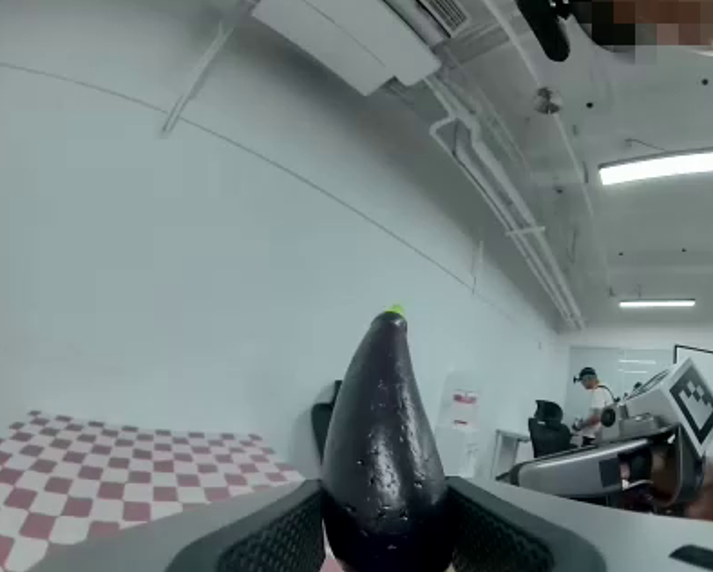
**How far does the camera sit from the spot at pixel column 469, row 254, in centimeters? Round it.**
264 centimeters

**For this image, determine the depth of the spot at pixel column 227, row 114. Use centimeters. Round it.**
136 centimeters

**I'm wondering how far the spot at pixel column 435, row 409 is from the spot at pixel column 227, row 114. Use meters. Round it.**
2.46 meters

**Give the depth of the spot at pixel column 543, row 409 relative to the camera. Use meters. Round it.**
1.91 meters

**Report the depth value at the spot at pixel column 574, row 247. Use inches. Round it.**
142 inches

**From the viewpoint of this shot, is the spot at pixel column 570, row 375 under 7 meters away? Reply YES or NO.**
YES

